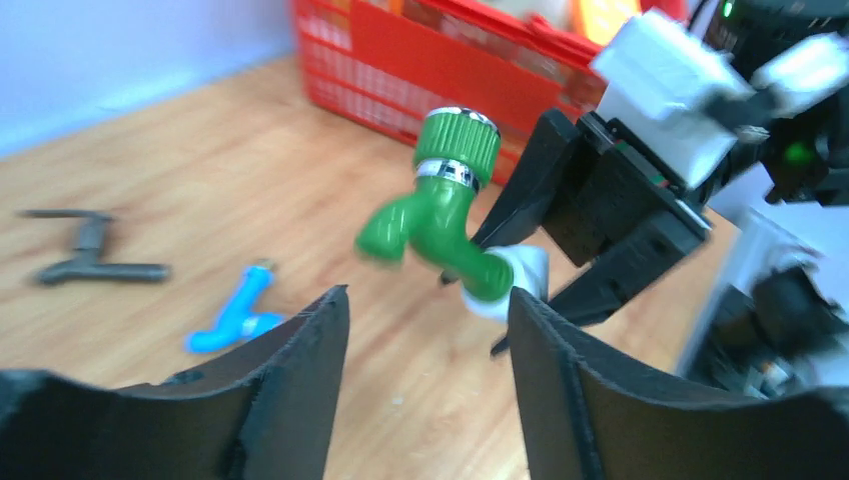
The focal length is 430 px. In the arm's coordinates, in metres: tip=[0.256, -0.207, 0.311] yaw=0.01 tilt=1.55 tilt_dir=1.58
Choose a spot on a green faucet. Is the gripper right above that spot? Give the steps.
Green faucet: pixel (419, 220)
Where the gripper would land: (373, 467)
Offset right in the picture ≈ -0.003 m
Offset up in the picture ≈ 0.041 m
Picture right, in the arm's axes = (cos(yaw), sin(yaw)) = (cos(0.01), sin(0.01)) = (1.000, 0.010)
Picture up, in the arm's axes = (-sin(yaw), cos(yaw)) = (-0.010, 1.000)
Move = offset right · picture right + offset up · picture up = -0.003 · (1.000, 0.010) + 0.041 · (-0.010, 1.000) = (-0.003, 0.041) m
Target = tip + move = (0.256, -0.207) + (-0.003, 0.041) = (0.253, -0.166) m
Distance to move = √((-0.003)² + 0.041²) = 0.041 m
Lined up (within 0.02 m)? 0.041 ≥ 0.02, so no
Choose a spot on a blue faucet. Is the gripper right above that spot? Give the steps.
Blue faucet: pixel (239, 324)
Where the gripper would land: (373, 467)
Offset right in the picture ≈ -0.137 m
Offset up in the picture ≈ 0.109 m
Picture right, in the arm's axes = (cos(yaw), sin(yaw)) = (cos(0.01), sin(0.01)) = (1.000, 0.010)
Picture up, in the arm's axes = (-sin(yaw), cos(yaw)) = (-0.010, 1.000)
Move = offset right · picture right + offset up · picture up = -0.137 · (1.000, 0.010) + 0.109 · (-0.010, 1.000) = (-0.138, 0.108) m
Target = tip + move = (0.256, -0.207) + (-0.138, 0.108) = (0.118, -0.099) m
Distance to move = √((-0.138)² + 0.108²) = 0.175 m
Lined up (within 0.02 m)? 0.175 ≥ 0.02, so no
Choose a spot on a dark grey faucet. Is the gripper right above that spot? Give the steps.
Dark grey faucet: pixel (83, 267)
Where the gripper would land: (373, 467)
Offset right in the picture ≈ -0.289 m
Offset up in the picture ≈ 0.150 m
Picture right, in the arm's axes = (cos(yaw), sin(yaw)) = (cos(0.01), sin(0.01)) = (1.000, 0.010)
Picture up, in the arm's axes = (-sin(yaw), cos(yaw)) = (-0.010, 1.000)
Move = offset right · picture right + offset up · picture up = -0.289 · (1.000, 0.010) + 0.150 · (-0.010, 1.000) = (-0.290, 0.147) m
Target = tip + move = (0.256, -0.207) + (-0.290, 0.147) = (-0.034, -0.060) m
Distance to move = √((-0.290)² + 0.147²) = 0.325 m
Lined up (within 0.02 m)? 0.325 ≥ 0.02, so no
